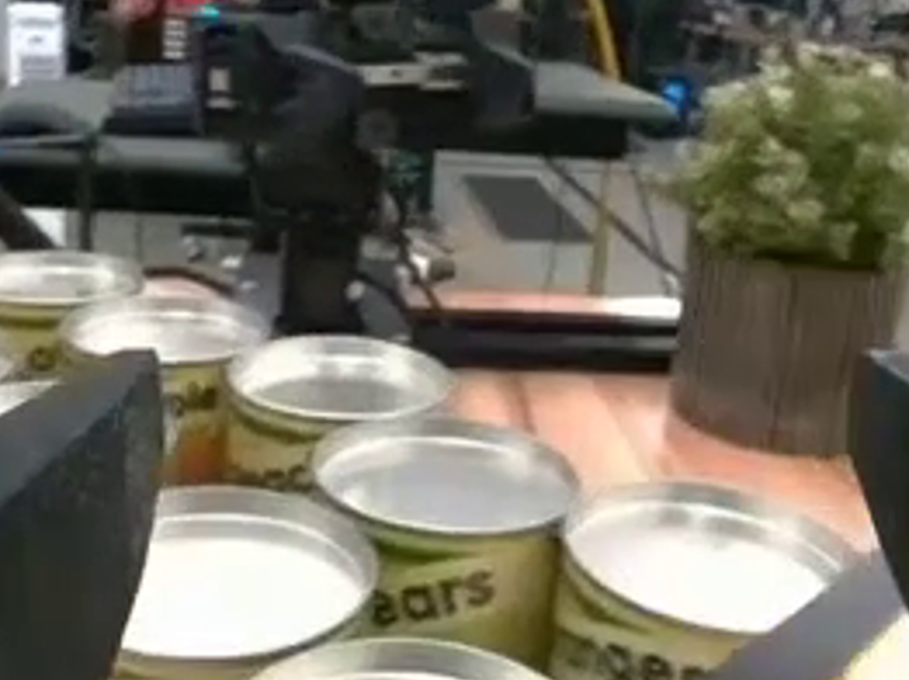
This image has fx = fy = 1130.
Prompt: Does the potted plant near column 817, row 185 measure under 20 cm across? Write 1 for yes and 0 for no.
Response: 1

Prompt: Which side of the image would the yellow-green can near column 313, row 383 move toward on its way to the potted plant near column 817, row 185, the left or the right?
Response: right

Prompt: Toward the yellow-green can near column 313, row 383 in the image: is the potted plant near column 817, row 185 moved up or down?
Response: down

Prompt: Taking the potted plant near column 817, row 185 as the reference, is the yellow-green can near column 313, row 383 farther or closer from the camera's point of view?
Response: closer

